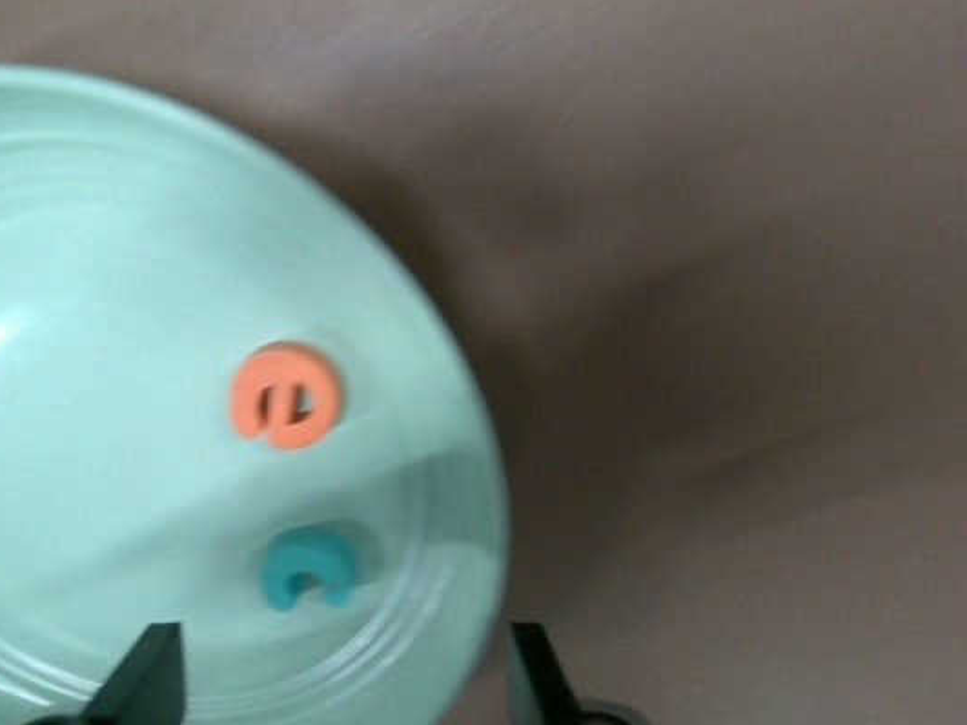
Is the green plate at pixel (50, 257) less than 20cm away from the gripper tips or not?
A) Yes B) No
A)
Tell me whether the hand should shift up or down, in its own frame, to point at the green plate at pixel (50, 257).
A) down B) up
B)
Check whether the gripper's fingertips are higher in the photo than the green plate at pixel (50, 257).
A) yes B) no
B)
